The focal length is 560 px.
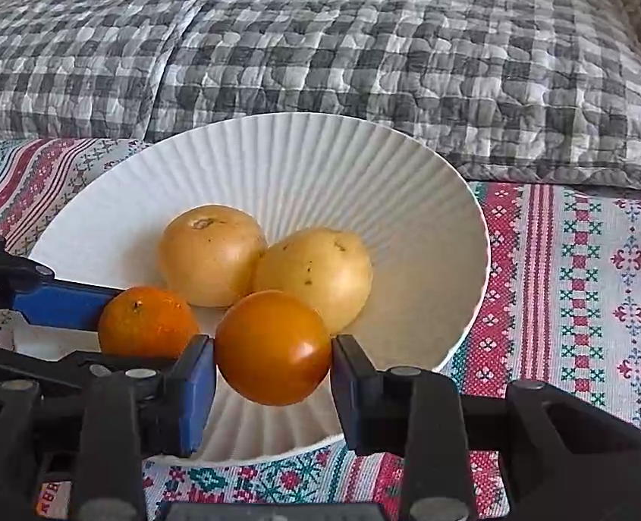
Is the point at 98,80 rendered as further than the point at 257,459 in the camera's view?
Yes

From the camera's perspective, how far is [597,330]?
22.5cm

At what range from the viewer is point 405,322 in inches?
8.55

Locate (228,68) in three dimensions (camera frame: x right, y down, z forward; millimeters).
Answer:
(-61, -130, 365)

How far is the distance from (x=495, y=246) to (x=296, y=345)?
15.4 cm

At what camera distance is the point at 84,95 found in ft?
1.276

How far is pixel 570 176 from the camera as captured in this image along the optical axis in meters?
0.269

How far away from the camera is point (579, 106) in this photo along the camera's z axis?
28.2 centimetres

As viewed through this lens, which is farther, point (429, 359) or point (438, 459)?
point (429, 359)

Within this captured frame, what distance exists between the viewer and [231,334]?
0.459 ft

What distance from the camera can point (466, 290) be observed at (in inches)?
8.32

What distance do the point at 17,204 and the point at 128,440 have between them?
34.0 centimetres

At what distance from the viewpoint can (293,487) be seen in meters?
0.193

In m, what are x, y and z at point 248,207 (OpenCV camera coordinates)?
(-0.038, -0.028, 0.299)

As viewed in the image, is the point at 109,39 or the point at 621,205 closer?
the point at 621,205

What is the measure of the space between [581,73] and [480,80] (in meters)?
0.064

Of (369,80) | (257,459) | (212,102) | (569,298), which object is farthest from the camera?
(212,102)

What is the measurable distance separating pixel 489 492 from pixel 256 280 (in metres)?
0.124

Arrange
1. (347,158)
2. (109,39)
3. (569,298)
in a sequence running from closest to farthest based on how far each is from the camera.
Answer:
(569,298)
(347,158)
(109,39)

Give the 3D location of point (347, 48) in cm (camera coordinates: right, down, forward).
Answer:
(1.8, -13.5, 34.3)

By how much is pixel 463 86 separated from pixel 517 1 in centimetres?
13.2

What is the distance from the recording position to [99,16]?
0.425 meters
